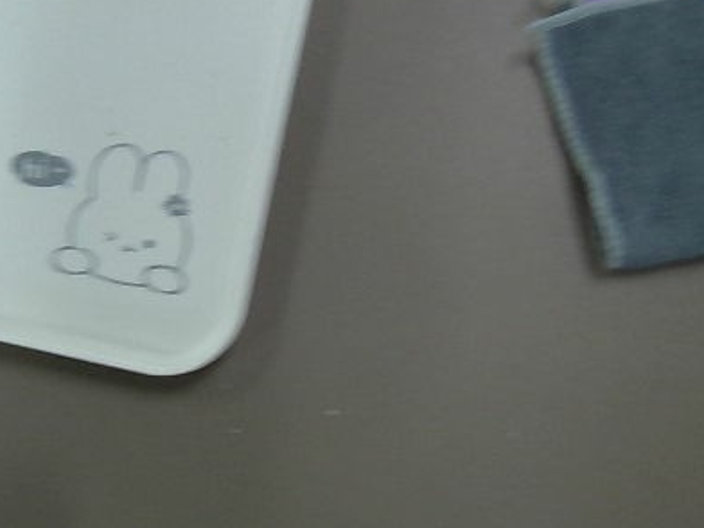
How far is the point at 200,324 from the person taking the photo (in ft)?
1.12

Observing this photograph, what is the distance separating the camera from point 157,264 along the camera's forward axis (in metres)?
0.35

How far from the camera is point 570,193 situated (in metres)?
0.37

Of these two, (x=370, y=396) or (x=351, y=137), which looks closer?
(x=370, y=396)

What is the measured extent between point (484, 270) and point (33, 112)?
213mm

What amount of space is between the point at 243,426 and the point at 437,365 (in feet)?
0.28

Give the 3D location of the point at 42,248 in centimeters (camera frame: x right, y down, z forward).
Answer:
(-13.5, -0.7, 35.4)

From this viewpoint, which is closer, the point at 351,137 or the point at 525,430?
the point at 525,430

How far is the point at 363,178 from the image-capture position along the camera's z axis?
0.37 meters

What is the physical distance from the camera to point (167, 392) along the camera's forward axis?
1.146 feet

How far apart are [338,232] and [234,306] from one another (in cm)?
5.6

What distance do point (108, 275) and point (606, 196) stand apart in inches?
8.35

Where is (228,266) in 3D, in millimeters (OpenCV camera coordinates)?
(-52, 1, 351)

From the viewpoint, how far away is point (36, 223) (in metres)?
0.36

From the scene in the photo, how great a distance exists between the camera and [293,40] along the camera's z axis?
370 millimetres

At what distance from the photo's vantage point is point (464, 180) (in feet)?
1.21

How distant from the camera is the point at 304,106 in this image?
374mm

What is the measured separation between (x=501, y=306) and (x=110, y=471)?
18.0 centimetres

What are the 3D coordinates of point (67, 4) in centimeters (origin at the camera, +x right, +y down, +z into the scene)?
(-13.2, -12.0, 38.2)

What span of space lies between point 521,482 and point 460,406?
3.9 cm
